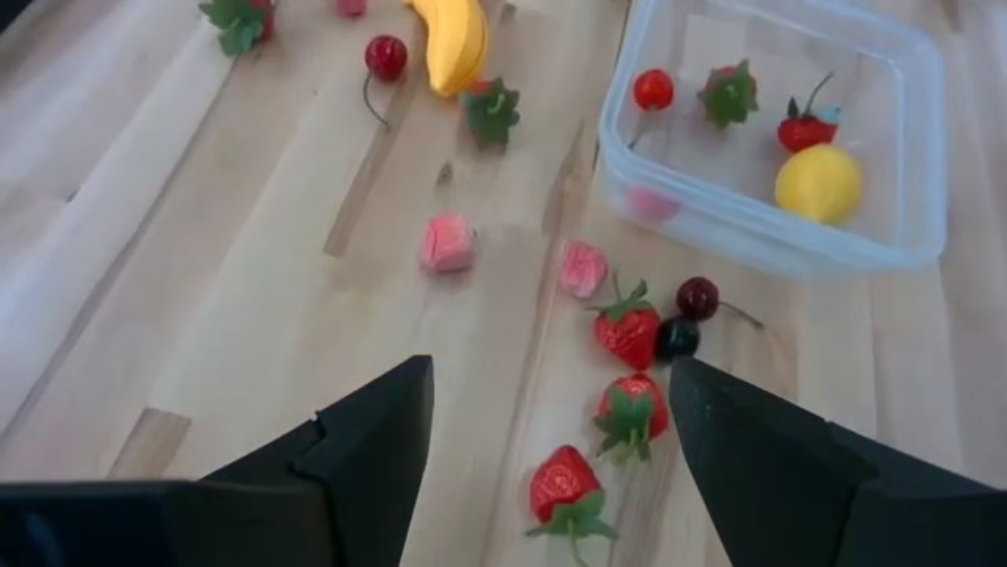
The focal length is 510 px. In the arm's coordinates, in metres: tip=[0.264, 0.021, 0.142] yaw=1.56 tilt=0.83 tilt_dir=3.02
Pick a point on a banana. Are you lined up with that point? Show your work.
Banana: pixel (466, 38)
Spot straight below the gripper: (493, 471)
Offset right in the picture ~ -0.024 m
Offset up in the picture ~ 0.238 m
Picture right, in the arm's axes = (cos(yaw), sin(yaw)) = (cos(1.56), sin(1.56)) = (0.011, 1.000)
Picture up, in the arm's axes = (-sin(yaw), cos(yaw)) = (-1.000, 0.011)
Move = offset right * picture right + offset up * picture up = -0.024 * (0.011, 1.000) + 0.238 * (-1.000, 0.011) = (-0.238, -0.021) m
Target = tip + move = (0.264, 0.021) + (-0.238, -0.021) = (0.026, 0.000) m
Length of the move = sqrt((-0.238)**2 + (-0.021)**2) = 0.239 m
Lined up (within 0.02 m)? 0.239 >= 0.02, so no
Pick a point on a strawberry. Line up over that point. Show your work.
Strawberry: pixel (564, 495)
Spot straight below the gripper: (493, 471)
Offset right in the picture ~ 0.027 m
Offset up in the picture ~ -0.013 m
Picture right, in the arm's axes = (cos(yaw), sin(yaw)) = (cos(1.56), sin(1.56)) = (0.011, 1.000)
Picture up, in the arm's axes = (-sin(yaw), cos(yaw)) = (-1.000, 0.011)
Move = offset right * picture right + offset up * picture up = 0.027 * (0.011, 1.000) + (-0.013) * (-1.000, 0.011) = (0.013, 0.027) m
Target = tip + move = (0.264, 0.021) + (0.013, 0.027) = (0.277, 0.048) m
Length of the move = sqrt(0.013**2 + 0.027**2) = 0.030 m
Lined up before the move (within 0.02 m)? 0.030 >= 0.02, so no
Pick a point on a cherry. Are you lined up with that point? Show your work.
Cherry: pixel (677, 345)
Spot straight below the gripper: (493, 471)
Offset right in the picture ~ 0.087 m
Offset up in the picture ~ 0.057 m
Picture right, in the arm's axes = (cos(yaw), sin(yaw)) = (cos(1.56), sin(1.56)) = (0.011, 1.000)
Picture up, in the arm's axes = (-sin(yaw), cos(yaw)) = (-1.000, 0.011)
Move = offset right * picture right + offset up * picture up = 0.087 * (0.011, 1.000) + 0.057 * (-1.000, 0.011) = (-0.056, 0.088) m
Target = tip + move = (0.264, 0.021) + (-0.056, 0.088) = (0.208, 0.109) m
Length of the move = sqrt((-0.056)**2 + 0.088**2) = 0.104 m
Lined up (within 0.02 m)? 0.104 >= 0.02, so no
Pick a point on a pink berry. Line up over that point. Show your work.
Pink berry: pixel (586, 266)
Spot straight below the gripper: (493, 471)
Offset right in the picture ~ 0.044 m
Offset up in the picture ~ 0.097 m
Picture right, in the arm's axes = (cos(yaw), sin(yaw)) = (cos(1.56), sin(1.56)) = (0.011, 1.000)
Picture up, in the arm's axes = (-sin(yaw), cos(yaw)) = (-1.000, 0.011)
Move = offset right * picture right + offset up * picture up = 0.044 * (0.011, 1.000) + 0.097 * (-1.000, 0.011) = (-0.097, 0.045) m
Target = tip + move = (0.264, 0.021) + (-0.097, 0.045) = (0.167, 0.066) m
Length of the move = sqrt((-0.097)**2 + 0.045**2) = 0.107 m
Lined up before the move (within 0.02 m)? 0.107 >= 0.02, so no
